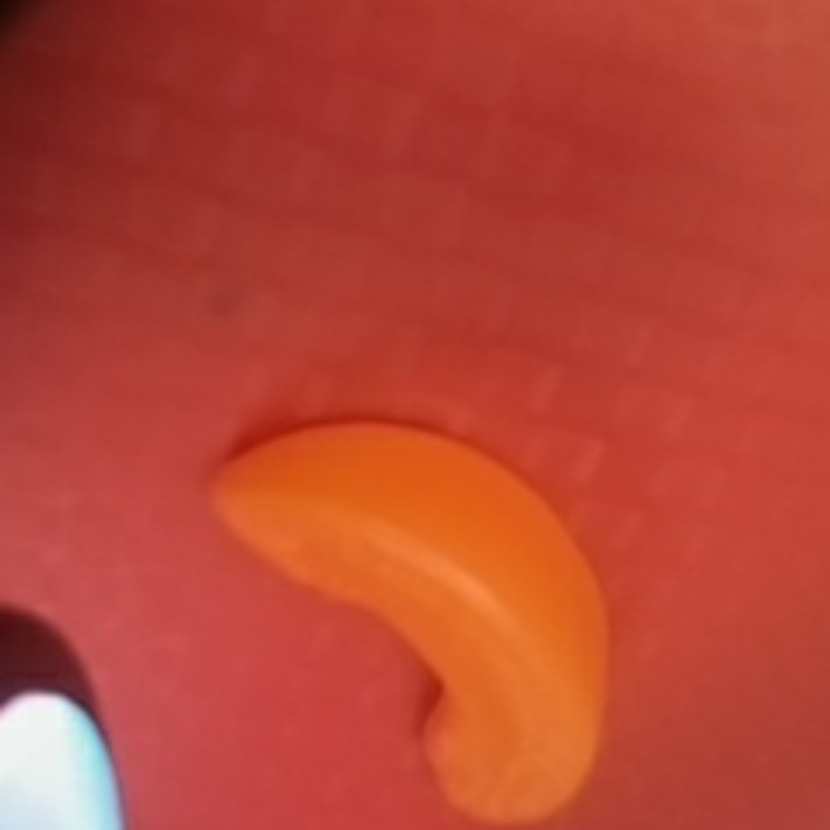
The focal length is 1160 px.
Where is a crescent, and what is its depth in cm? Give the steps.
Pixel: (443, 604)
Edge pixels: (314, 424), (594, 769)
Size in pixels = √((594 − 314)² + (769 − 424)²) = 444 px
Real size ≈ 5.7 cm
Distance = focal length × real size / size in pixels = 1160 × 5.7 / 444 = 14.9 cm
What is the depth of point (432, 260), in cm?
13.9
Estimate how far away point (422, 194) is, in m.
0.136
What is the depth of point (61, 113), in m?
0.125
